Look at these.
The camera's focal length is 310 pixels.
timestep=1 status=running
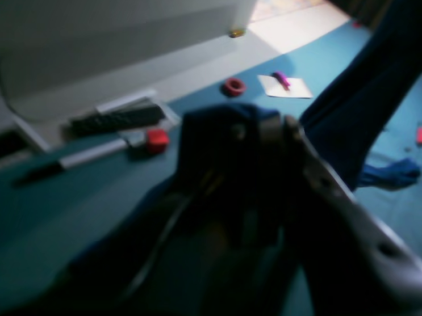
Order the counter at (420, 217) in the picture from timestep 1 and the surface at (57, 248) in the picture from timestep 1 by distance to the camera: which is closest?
Going with the surface at (57, 248) in the picture from timestep 1.

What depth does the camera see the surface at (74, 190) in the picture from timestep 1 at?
Looks like 465 millimetres.

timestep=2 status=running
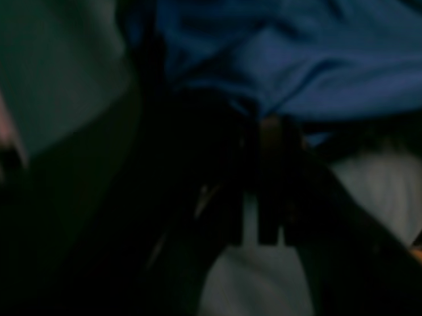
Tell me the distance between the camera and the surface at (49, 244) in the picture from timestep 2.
169 millimetres or so.

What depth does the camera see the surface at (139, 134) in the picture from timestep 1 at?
The depth is 537 millimetres.

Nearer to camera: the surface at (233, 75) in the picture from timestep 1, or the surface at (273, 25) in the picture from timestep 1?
The closer one is the surface at (233, 75) in the picture from timestep 1.

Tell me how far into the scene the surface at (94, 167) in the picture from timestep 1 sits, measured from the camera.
The surface at (94, 167) in the picture from timestep 1 sits about 494 millimetres away.

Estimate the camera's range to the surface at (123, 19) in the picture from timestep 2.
It's about 196 millimetres away.

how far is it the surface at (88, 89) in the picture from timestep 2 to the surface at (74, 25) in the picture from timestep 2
Looks like 36 millimetres.

